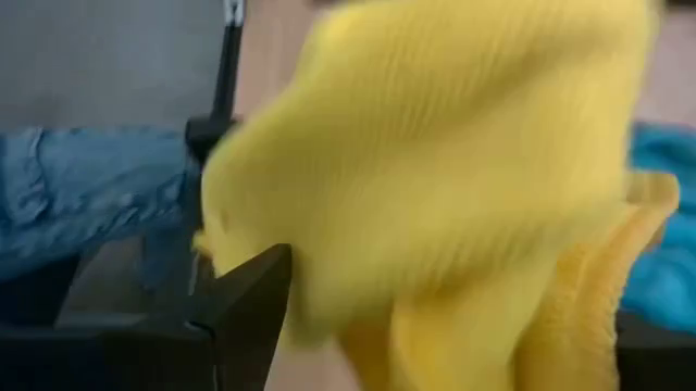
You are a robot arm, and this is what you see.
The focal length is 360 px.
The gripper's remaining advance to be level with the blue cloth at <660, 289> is 0.111 meters.
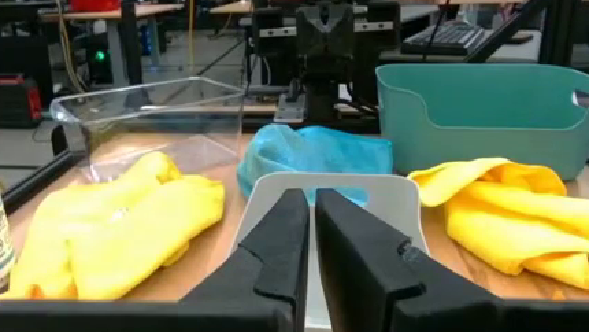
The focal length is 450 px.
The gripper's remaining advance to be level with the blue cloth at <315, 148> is 0.386 meters.
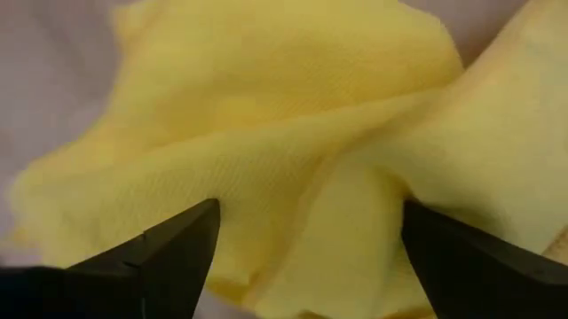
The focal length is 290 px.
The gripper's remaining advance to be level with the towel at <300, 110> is 0.016 meters.
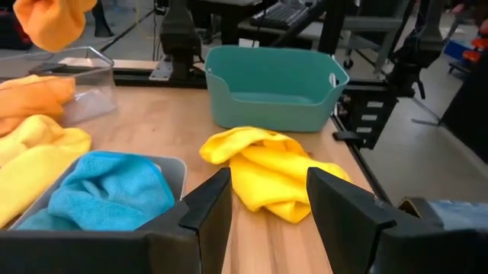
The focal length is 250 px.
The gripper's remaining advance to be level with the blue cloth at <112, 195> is 0.130 meters.
